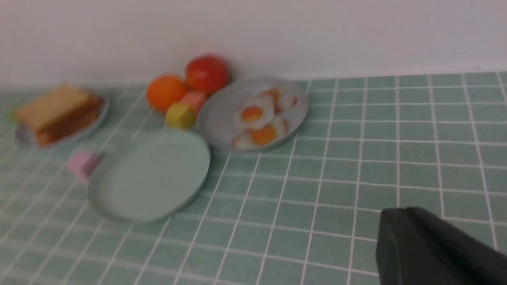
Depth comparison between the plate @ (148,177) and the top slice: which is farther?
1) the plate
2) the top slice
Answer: 2) the top slice
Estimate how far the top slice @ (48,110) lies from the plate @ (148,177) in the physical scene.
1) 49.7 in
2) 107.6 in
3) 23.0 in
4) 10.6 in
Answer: 4) 10.6 in
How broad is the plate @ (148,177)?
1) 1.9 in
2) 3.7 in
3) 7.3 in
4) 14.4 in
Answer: 3) 7.3 in
